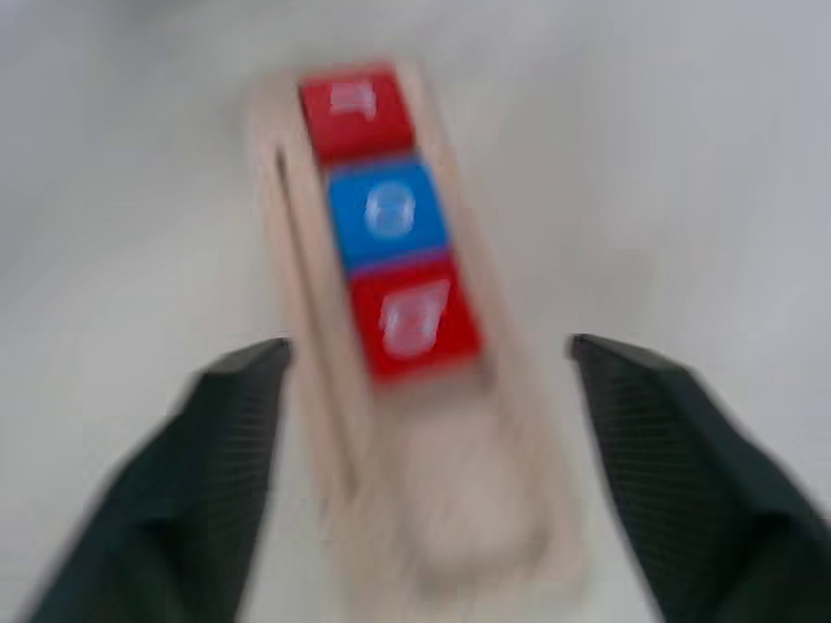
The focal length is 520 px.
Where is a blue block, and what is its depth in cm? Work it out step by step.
Location: (387, 219)
Edge pixels: (334, 224), (437, 197)
Span in pixels = √((437 − 334)² + (224 − 197)²) = 106 px
Actual span ≈ 2.9 cm
Depth = focal length × actual span ÷ span in pixels = 520 × 2.9 ÷ 106 = 14.2 cm
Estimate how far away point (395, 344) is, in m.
0.122
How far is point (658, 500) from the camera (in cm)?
7.1
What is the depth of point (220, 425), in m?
0.068
